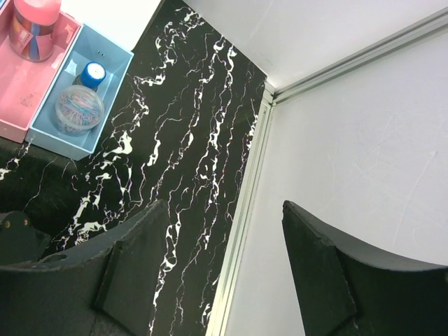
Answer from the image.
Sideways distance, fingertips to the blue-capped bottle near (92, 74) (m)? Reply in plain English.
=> Close to 0.181 m to the left.
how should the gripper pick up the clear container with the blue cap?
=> reach in from above and grip it gently
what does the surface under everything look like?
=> it's a black surface with white marble-like veins, with white panels alongside it.
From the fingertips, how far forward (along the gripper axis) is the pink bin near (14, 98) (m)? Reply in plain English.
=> 0.230 m ahead.
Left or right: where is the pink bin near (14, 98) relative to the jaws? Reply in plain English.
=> Left.
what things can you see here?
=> a pink bin and a light blue bin, each with a container inside, plus the dark gripper fingers.
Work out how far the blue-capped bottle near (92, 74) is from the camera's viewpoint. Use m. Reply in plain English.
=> Somewhere near 0.372 m.
